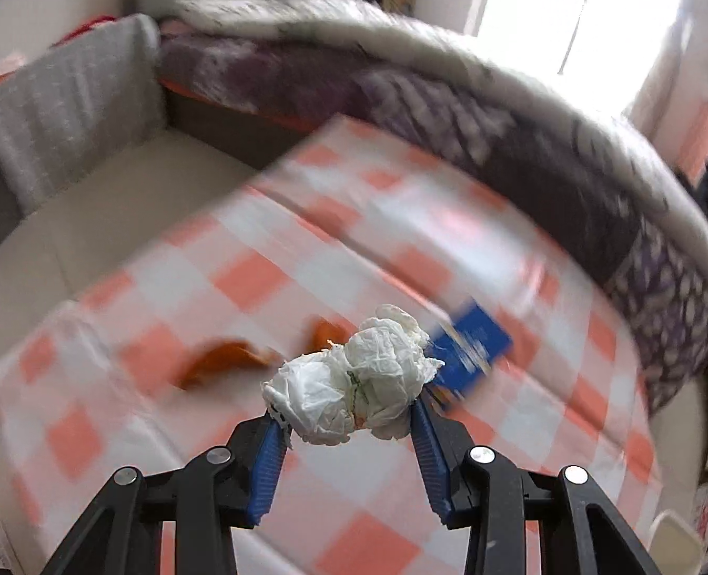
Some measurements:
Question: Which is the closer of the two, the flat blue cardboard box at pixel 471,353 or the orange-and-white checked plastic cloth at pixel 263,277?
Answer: The flat blue cardboard box.

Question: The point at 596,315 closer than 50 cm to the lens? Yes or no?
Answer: Yes.

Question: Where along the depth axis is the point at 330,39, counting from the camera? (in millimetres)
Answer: 599 mm.

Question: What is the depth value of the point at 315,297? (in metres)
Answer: 0.296 m.

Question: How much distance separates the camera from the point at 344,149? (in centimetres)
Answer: 47.5 cm.

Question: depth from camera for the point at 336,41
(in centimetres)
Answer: 59.3 cm.

